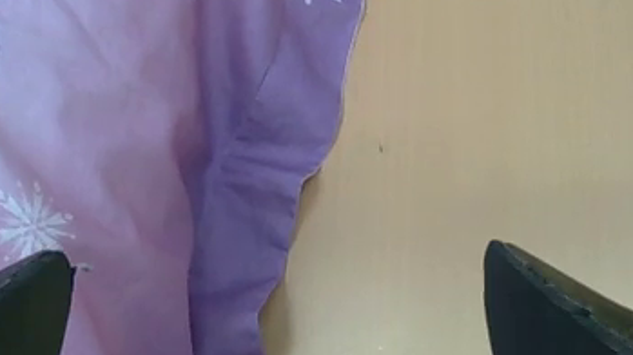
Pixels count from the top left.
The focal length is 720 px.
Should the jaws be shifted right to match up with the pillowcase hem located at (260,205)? No.
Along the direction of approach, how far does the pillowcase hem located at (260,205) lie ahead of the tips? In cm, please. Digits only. 14.1
